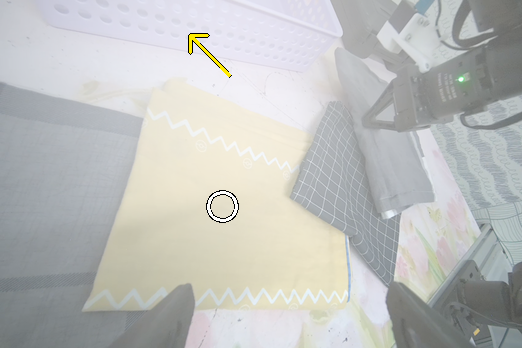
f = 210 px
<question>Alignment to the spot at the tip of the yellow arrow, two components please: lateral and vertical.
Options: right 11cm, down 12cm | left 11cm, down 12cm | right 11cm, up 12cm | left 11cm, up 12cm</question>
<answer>left 11cm, up 12cm</answer>
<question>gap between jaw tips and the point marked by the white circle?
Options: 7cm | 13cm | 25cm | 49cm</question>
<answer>13cm</answer>
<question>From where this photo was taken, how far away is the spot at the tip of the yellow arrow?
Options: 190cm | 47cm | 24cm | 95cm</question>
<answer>24cm</answer>
